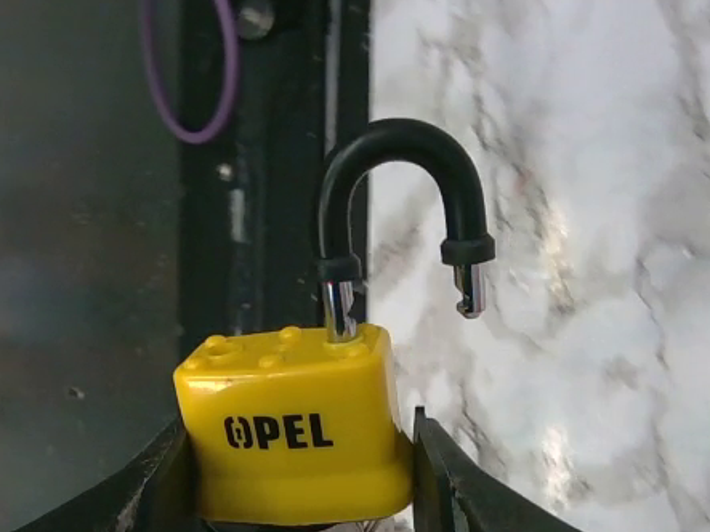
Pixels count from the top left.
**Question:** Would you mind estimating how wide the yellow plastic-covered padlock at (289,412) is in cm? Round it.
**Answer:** That'd be about 4 cm.

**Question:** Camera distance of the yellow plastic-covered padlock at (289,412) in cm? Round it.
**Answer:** 12 cm.

